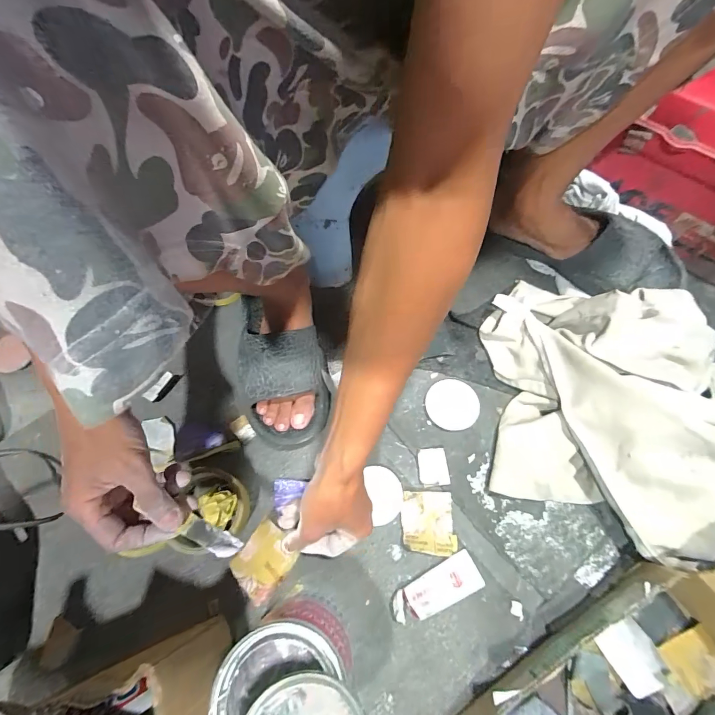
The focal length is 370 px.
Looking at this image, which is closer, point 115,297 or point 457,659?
point 115,297

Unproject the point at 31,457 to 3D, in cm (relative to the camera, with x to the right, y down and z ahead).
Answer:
(-43.3, 13.3, 49.2)

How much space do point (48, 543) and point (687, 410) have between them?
2.373ft

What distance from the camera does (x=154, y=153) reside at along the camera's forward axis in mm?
154

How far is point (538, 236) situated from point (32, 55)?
535 mm

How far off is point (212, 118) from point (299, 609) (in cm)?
45.3

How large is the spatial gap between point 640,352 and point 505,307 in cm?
16.1

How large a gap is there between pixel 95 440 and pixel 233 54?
11.04 inches

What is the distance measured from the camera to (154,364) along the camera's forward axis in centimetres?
12.3

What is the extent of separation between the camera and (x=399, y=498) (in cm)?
44.5

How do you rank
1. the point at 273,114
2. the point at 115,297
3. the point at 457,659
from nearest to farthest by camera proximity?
the point at 115,297 → the point at 273,114 → the point at 457,659

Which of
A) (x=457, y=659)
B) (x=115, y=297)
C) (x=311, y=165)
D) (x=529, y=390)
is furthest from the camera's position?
(x=529, y=390)

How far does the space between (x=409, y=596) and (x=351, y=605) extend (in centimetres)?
6.8

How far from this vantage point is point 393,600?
1.342 feet

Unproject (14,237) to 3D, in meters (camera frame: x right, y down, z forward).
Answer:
(-0.090, -0.031, 0.097)

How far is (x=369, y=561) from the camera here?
430 millimetres

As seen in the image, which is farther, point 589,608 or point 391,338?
point 589,608

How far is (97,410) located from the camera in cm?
11.9

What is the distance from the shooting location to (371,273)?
0.276 m

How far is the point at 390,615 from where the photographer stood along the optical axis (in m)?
0.407

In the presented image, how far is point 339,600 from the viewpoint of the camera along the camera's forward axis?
1.360 feet

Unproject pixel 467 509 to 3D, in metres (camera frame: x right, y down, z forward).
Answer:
(0.131, 0.180, 0.439)

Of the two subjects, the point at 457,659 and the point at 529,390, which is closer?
the point at 457,659
